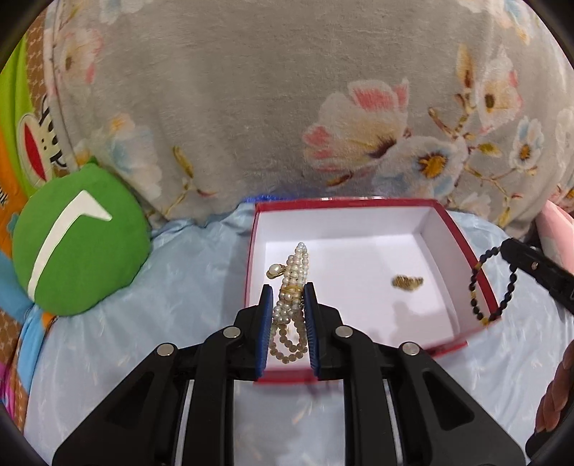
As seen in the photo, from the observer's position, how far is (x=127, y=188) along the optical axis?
378 mm

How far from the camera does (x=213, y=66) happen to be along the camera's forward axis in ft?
0.779

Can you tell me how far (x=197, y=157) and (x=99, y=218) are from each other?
23.2cm

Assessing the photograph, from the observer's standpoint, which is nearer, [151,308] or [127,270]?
[151,308]

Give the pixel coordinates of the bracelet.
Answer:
(493, 283)

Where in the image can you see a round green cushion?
[79,244]

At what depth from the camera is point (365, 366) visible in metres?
0.055

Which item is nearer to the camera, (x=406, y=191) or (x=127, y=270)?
(x=127, y=270)

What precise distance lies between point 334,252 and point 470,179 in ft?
1.223

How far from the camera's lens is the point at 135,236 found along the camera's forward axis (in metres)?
0.369

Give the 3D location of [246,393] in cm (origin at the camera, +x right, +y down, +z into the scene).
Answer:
(-4.9, 19.8, 21.6)

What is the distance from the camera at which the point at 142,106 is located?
0.262 metres

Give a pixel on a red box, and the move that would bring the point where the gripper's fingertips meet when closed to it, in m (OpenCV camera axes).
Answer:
(344, 202), offset (0.091, -0.083, 0.211)

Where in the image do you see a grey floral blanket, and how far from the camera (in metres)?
[250,107], 0.294 metres

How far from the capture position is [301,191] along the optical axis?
1.403 ft

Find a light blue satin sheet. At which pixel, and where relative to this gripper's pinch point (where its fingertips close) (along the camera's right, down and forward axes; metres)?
[179, 286], offset (-0.179, 0.055, 0.199)

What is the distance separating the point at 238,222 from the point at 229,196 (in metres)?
0.056

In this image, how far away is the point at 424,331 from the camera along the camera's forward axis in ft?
0.859

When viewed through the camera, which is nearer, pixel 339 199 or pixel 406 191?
pixel 339 199

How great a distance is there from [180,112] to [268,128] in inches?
5.83

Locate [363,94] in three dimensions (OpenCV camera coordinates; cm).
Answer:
(11.5, -20.7, 27.0)

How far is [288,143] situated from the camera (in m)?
0.346
